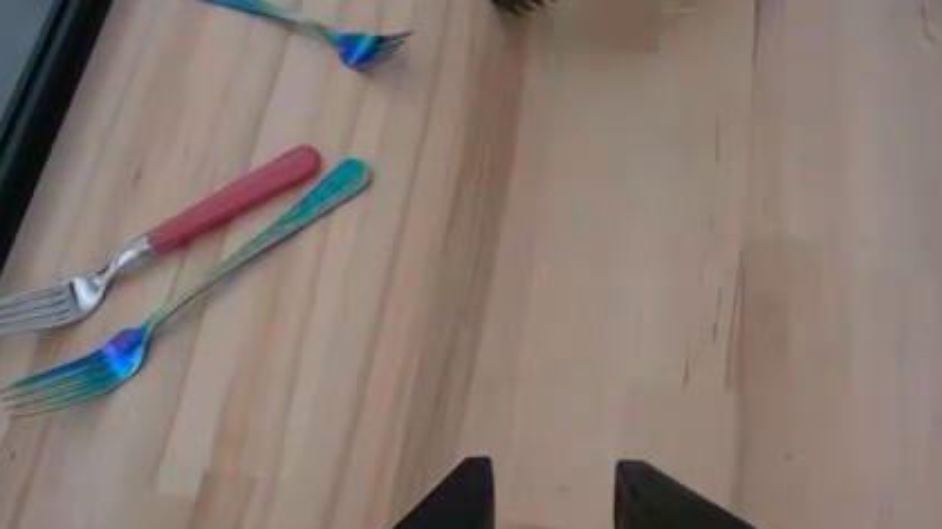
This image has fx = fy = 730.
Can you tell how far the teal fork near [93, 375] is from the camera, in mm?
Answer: 354 mm
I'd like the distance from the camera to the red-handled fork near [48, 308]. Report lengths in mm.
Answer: 372 mm
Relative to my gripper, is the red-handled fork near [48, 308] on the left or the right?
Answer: left
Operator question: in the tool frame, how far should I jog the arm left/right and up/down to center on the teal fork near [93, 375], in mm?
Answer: 213 mm to the left and 66 mm down
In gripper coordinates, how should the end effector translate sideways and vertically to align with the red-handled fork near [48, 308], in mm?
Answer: 247 mm to the left and 40 mm down
